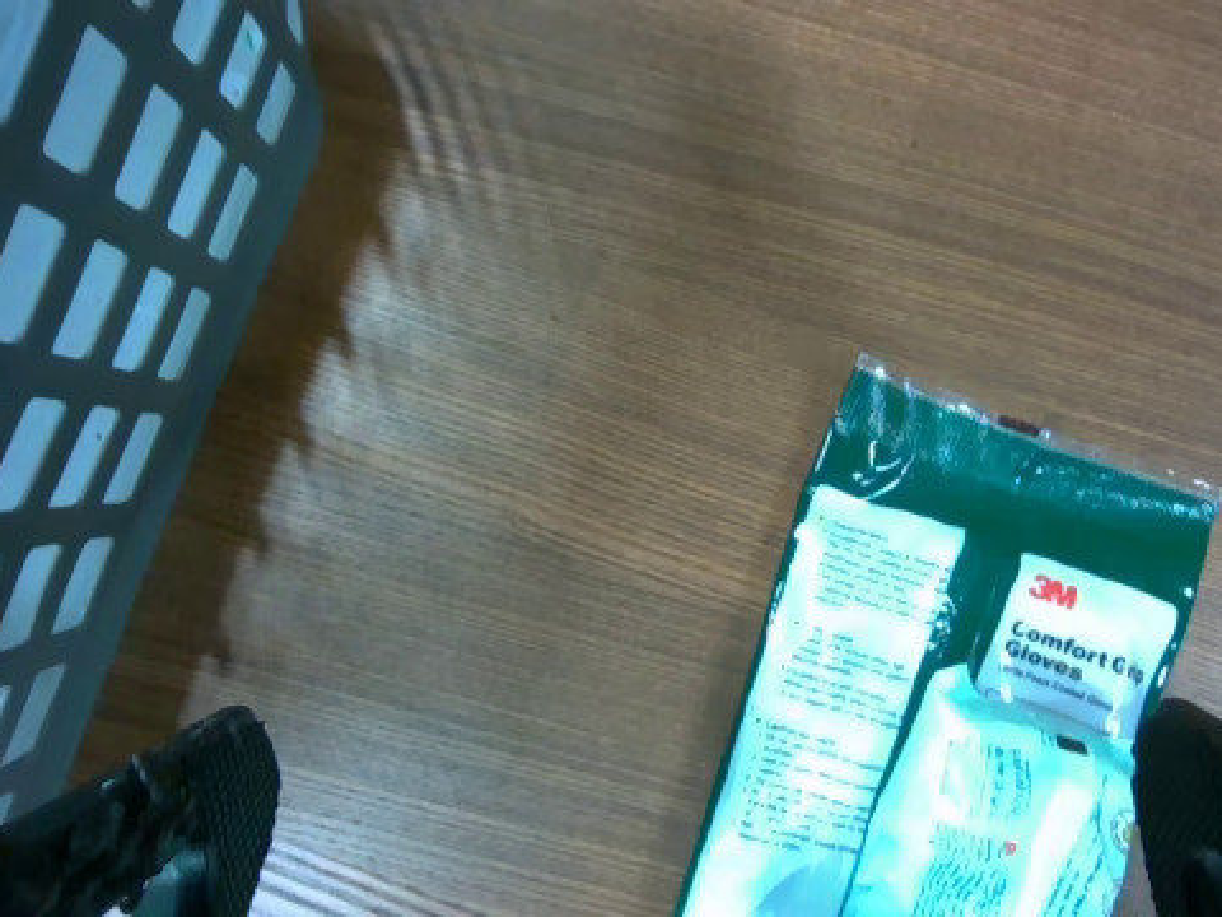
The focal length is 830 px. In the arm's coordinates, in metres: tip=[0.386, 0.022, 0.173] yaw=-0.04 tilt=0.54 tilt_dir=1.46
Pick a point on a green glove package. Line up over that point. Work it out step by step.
Green glove package: at (986, 594)
Going straight down, the gripper lands at: (683, 606)
Error right in the image: about 0.099 m
Error up in the image: about 0.005 m
Image right, in the arm's axes = (cos(yaw), sin(yaw)) = (cos(-0.04), sin(-0.04)) = (0.999, -0.040)
Image up, in the arm's axes = (-sin(yaw), cos(yaw)) = (0.040, 0.999)
Move = error right * image right + error up * image up = 0.099 * (0.999, -0.040) + 0.005 * (0.040, 0.999) = (0.099, 0.001) m
New position = tip + move = (0.386, 0.022) + (0.099, 0.001) = (0.485, 0.023) m
Distance to move = sqrt(0.099^2 + 0.001^2) = 0.099 m
Lined up before moving (within 0.02 m)? 0.099 >= 0.02, so no
